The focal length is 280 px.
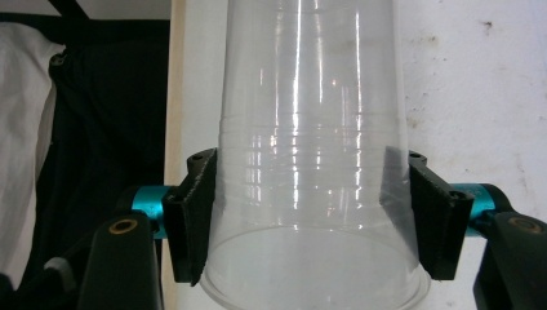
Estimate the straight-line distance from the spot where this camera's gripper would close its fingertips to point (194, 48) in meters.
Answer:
0.174

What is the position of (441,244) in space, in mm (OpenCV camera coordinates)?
(46, 24, 75)

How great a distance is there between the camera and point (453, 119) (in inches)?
8.54

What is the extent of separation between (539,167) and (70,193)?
0.469 metres

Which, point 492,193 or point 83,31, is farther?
point 83,31

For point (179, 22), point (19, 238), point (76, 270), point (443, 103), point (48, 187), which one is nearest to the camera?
point (76, 270)

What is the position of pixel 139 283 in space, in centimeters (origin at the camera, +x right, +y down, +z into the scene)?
(-2.4, 2.3, 5.0)

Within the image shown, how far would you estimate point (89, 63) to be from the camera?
1.287 ft

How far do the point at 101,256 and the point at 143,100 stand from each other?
372mm

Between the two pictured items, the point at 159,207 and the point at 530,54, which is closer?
the point at 159,207

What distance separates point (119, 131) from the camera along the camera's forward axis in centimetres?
37.7

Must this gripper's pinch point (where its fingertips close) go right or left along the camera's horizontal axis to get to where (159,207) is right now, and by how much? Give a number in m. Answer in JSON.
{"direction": "left", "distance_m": 0.040}

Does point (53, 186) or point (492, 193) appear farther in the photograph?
point (53, 186)

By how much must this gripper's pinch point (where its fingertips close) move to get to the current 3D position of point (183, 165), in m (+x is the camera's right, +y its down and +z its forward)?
(-0.077, 0.000, 0.103)

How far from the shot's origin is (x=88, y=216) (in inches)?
13.42

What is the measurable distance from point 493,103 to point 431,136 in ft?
0.189

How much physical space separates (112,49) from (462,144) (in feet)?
1.462

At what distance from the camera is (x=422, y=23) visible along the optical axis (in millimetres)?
234

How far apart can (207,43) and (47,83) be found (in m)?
0.275

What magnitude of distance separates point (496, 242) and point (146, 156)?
1.270ft

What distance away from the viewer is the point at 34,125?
0.336 metres

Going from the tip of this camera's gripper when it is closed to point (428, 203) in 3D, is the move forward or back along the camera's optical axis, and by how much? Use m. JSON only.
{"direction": "back", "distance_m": 0.031}

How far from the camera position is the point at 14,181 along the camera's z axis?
1.016 feet

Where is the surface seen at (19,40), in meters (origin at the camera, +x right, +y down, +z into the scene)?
(-0.333, -0.152, 0.368)

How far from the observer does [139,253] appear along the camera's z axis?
5.7cm

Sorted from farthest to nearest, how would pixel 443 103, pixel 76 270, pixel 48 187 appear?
1. pixel 48 187
2. pixel 443 103
3. pixel 76 270

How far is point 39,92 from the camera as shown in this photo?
35.4cm
